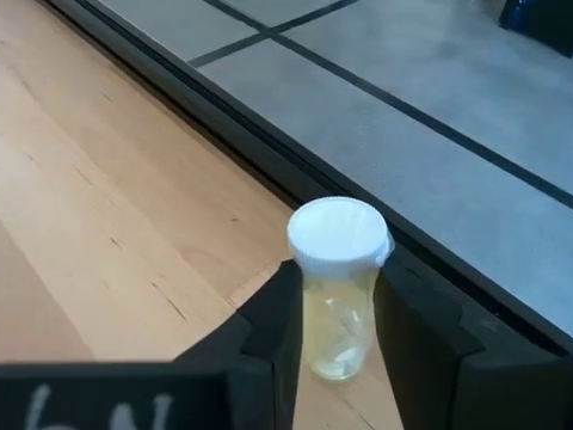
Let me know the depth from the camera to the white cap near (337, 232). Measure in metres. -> Roughly 0.104m.
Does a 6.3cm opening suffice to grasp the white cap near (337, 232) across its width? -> Yep.
